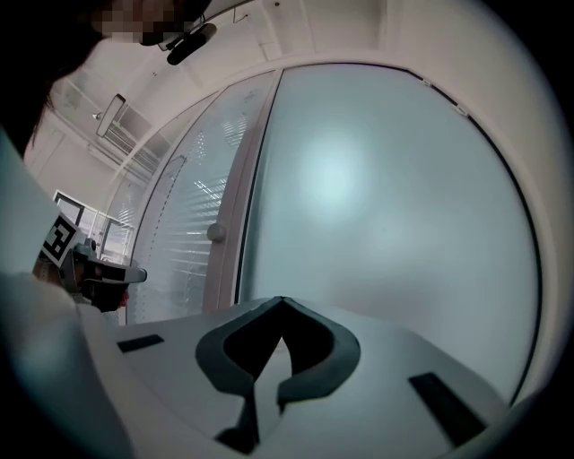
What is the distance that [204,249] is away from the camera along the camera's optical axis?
0.244 m

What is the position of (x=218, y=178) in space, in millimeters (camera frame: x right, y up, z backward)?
(-166, 123, -299)

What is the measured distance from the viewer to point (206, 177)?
0.317m

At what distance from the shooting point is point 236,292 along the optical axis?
20.3cm

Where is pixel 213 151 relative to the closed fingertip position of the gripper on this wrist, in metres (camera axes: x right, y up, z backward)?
(-0.220, 0.295, -0.247)

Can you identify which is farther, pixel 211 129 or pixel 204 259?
pixel 211 129

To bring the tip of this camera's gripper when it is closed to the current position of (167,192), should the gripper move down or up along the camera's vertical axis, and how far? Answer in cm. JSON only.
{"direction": "up", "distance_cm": 17.6}

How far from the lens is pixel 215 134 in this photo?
39.3 cm

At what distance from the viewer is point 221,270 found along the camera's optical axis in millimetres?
200

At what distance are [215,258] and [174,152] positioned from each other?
57.1 cm

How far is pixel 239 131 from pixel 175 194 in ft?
0.901

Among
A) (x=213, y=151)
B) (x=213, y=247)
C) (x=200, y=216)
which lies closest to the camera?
(x=213, y=247)

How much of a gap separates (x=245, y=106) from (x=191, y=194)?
1.391 ft

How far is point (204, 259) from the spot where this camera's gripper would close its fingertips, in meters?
0.199

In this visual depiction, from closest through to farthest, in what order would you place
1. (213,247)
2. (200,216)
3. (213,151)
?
(213,247) → (200,216) → (213,151)

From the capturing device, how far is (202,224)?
267 mm

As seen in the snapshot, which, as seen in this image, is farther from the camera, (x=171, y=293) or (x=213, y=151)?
(x=213, y=151)

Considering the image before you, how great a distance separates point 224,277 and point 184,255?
0.467 ft

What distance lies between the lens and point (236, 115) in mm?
405

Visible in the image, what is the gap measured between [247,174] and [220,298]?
0.232 metres

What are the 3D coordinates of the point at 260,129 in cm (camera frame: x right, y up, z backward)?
(-6.8, 26.2, -30.4)

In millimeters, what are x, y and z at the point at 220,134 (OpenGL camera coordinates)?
(-227, 323, -380)

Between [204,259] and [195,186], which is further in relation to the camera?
[195,186]

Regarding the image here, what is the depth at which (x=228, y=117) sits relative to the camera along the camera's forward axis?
1.368 feet

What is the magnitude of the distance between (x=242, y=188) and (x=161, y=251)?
282mm

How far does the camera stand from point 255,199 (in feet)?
0.932
